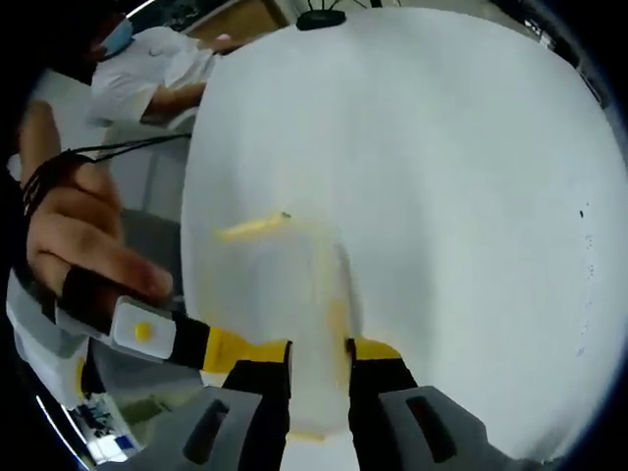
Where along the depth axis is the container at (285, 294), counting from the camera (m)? 0.21
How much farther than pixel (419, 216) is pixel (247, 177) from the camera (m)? 0.06
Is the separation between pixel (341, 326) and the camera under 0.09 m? no
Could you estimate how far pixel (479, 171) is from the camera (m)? 0.16
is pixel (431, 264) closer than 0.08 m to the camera no
